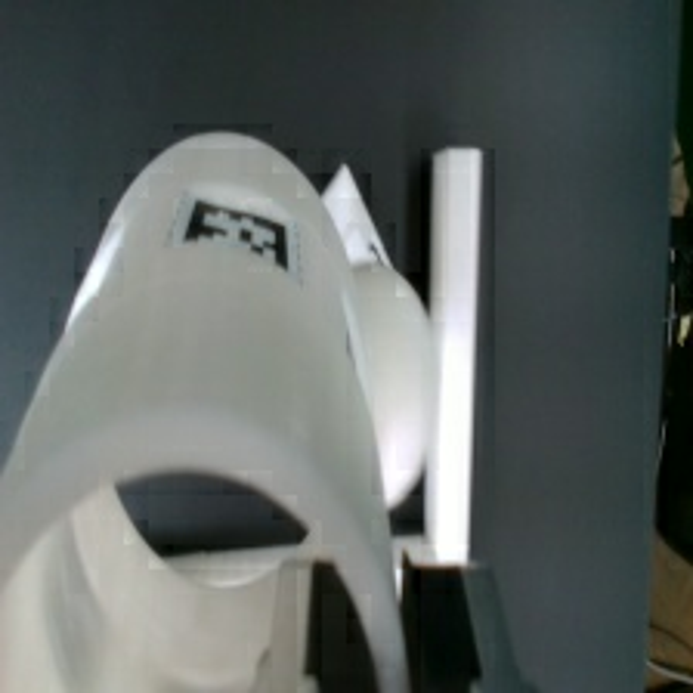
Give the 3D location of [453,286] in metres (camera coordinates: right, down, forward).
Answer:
(0.063, -0.019, 0.304)

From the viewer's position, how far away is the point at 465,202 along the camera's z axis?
0.300 metres

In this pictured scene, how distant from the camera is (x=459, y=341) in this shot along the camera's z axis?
30.8 centimetres

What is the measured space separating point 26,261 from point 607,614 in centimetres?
42.4

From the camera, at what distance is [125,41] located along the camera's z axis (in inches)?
11.62

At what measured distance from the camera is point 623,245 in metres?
0.353

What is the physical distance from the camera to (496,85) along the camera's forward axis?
13.01 inches

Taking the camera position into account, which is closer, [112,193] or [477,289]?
[112,193]

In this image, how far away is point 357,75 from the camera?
31.6 centimetres

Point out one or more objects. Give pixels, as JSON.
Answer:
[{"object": "bulb", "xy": [397, 366]}, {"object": "shade", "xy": [218, 403]}]

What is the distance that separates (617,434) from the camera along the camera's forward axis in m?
0.363

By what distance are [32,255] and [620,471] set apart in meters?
0.408

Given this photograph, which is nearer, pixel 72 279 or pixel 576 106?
pixel 72 279

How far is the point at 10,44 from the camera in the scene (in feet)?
0.939

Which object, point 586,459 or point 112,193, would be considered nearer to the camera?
point 112,193

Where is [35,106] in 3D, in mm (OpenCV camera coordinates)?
(-188, -78, 291)

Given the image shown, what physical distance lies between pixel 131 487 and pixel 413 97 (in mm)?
232

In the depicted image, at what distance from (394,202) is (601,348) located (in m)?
0.165
